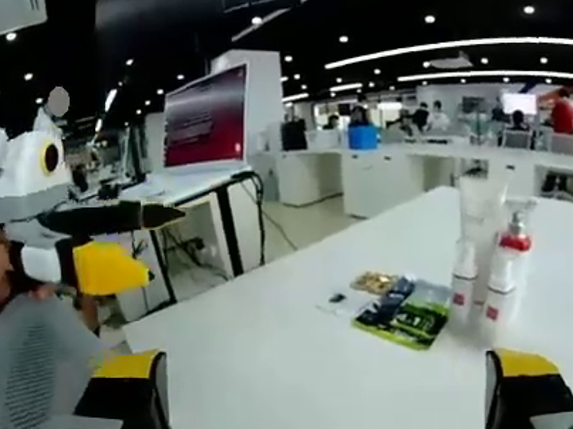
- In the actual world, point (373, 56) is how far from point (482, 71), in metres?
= 2.18
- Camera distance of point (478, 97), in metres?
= 4.50
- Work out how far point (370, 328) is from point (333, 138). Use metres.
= 3.40
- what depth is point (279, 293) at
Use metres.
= 0.49
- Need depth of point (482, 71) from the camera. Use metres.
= 4.34
